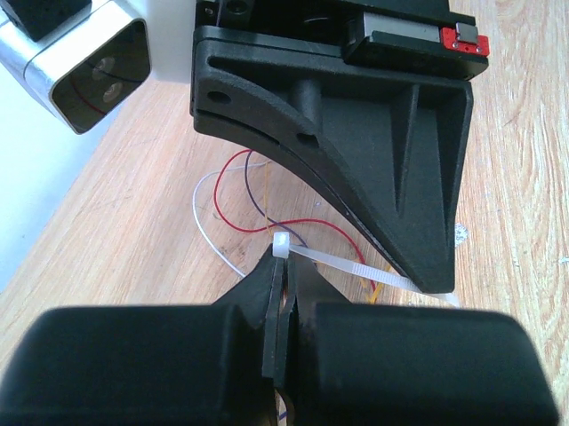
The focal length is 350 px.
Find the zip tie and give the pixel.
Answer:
(347,264)

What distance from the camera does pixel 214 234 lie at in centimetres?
32.0

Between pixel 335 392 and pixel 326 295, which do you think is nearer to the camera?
pixel 335 392

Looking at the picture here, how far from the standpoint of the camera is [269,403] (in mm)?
75

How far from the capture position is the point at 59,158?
561mm

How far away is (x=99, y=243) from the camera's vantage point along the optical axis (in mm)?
403

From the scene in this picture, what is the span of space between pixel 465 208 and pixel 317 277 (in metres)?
0.162

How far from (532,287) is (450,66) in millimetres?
131

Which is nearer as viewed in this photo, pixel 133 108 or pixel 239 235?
pixel 239 235

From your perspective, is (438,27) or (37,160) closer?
(438,27)

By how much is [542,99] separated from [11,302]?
0.573 meters

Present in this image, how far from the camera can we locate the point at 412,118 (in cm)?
12.5

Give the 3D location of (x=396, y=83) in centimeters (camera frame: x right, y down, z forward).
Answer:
(4.0, -4.6, 12.2)

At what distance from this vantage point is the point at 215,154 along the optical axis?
39.3 cm

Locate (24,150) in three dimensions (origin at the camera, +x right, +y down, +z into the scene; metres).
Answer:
(-0.392, -0.096, 0.518)

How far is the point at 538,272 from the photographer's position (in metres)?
0.183

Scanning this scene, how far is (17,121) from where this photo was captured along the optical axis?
1.680 ft

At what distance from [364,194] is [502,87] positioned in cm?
21.2
